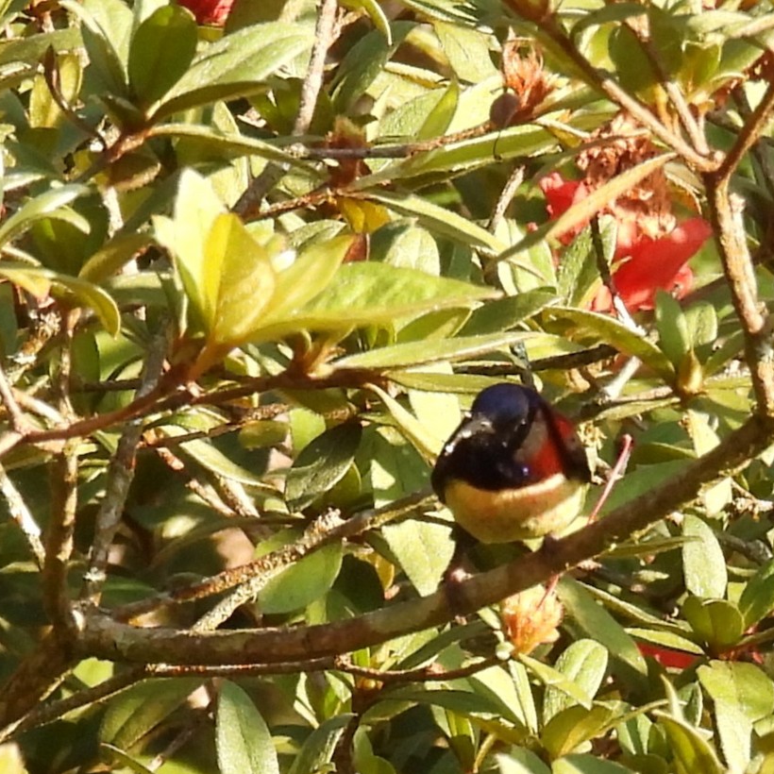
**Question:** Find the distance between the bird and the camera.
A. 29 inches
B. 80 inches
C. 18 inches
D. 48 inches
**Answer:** A

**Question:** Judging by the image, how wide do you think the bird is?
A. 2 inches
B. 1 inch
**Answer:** A

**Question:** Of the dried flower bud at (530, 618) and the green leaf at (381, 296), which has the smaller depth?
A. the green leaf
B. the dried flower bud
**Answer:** A

